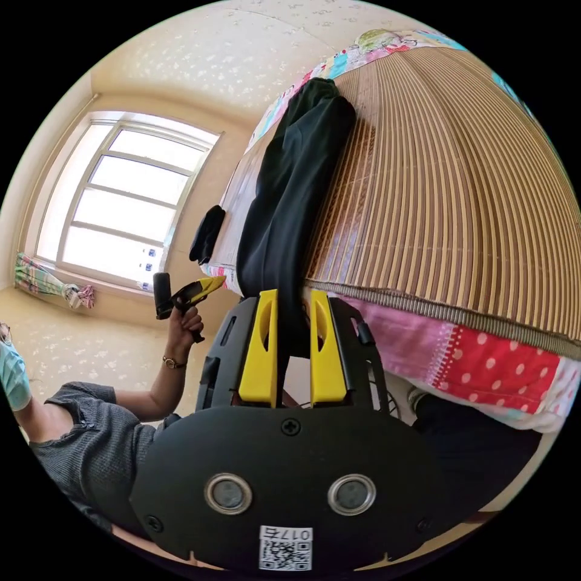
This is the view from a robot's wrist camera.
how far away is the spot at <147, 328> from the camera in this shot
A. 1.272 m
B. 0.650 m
A

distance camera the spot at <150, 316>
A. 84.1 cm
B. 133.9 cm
B

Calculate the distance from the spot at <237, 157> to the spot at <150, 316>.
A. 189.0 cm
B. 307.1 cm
A

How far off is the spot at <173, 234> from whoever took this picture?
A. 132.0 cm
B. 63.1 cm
A

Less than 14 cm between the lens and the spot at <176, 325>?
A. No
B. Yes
A

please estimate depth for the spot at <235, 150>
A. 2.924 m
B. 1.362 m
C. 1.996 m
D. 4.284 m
B

